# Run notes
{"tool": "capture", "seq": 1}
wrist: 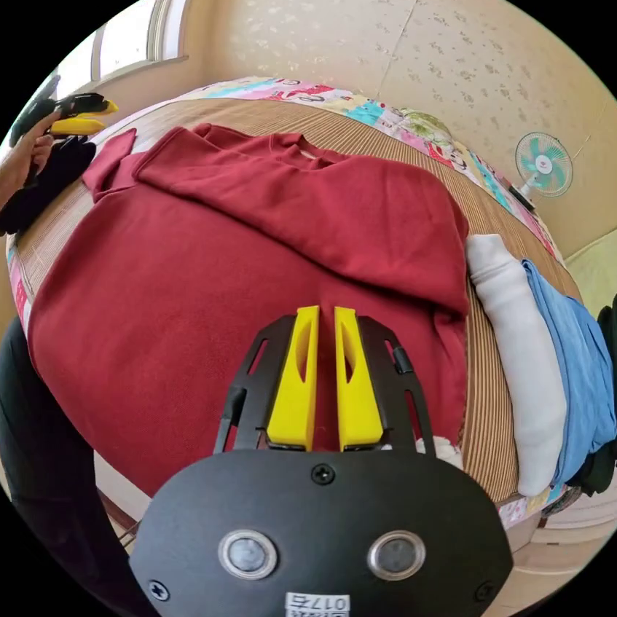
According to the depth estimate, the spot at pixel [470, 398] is 0.140 m from the camera.
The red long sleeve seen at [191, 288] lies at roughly 0.137 m from the camera.
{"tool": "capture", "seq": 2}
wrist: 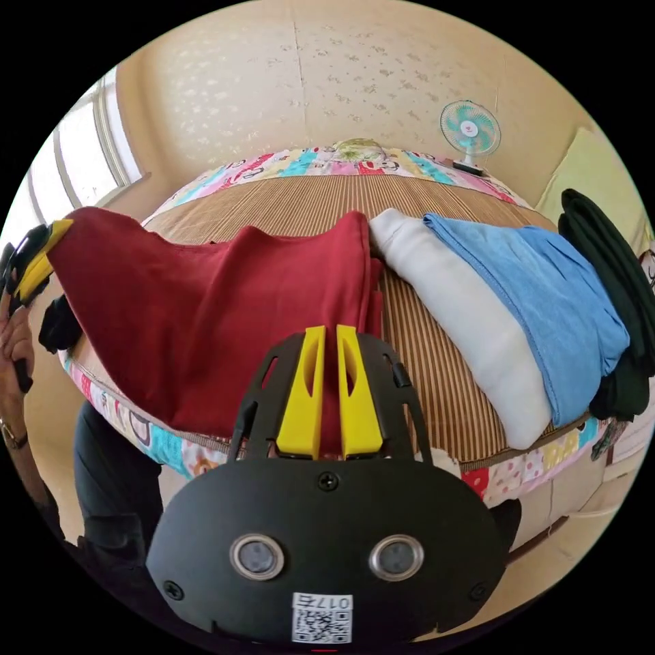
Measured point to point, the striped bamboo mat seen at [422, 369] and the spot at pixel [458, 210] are 0.459 m apart.
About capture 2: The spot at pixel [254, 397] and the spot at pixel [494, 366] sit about 0.176 m from each other.
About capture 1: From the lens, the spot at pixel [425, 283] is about 0.143 m away.
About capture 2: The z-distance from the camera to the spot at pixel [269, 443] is 0.059 m.
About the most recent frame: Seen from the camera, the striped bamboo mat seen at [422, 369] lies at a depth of 0.169 m.
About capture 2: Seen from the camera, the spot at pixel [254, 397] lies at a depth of 0.074 m.
